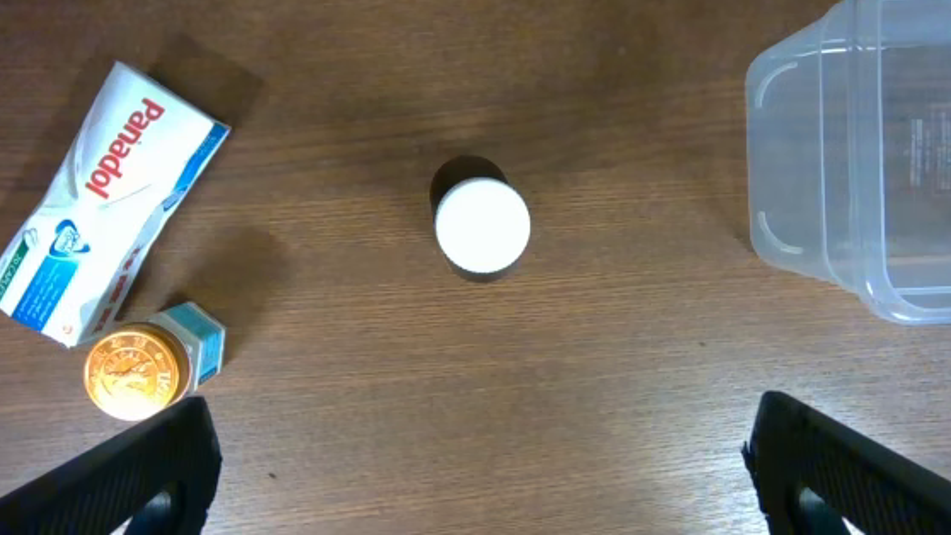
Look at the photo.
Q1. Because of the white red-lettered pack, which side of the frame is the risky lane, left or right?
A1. left

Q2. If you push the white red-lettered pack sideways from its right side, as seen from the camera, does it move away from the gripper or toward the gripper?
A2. away from the gripper

